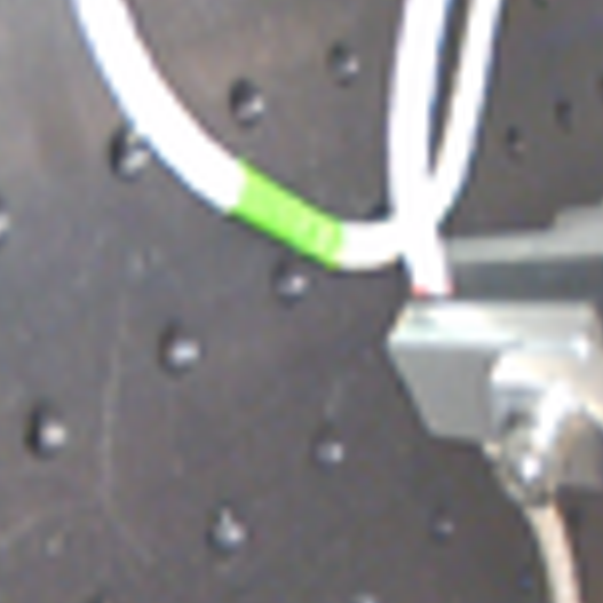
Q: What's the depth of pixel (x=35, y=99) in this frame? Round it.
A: Close to 5 inches.
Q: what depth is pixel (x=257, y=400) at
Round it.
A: It's about 6 inches away.
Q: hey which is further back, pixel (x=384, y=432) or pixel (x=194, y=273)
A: Pixel (x=384, y=432) is deeper.
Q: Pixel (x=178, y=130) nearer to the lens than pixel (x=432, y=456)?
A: yep
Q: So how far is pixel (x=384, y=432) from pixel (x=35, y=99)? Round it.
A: approx 3 inches
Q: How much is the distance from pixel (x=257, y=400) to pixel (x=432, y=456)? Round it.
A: Estimated: 2 inches.
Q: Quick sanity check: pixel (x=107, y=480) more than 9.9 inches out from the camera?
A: nope
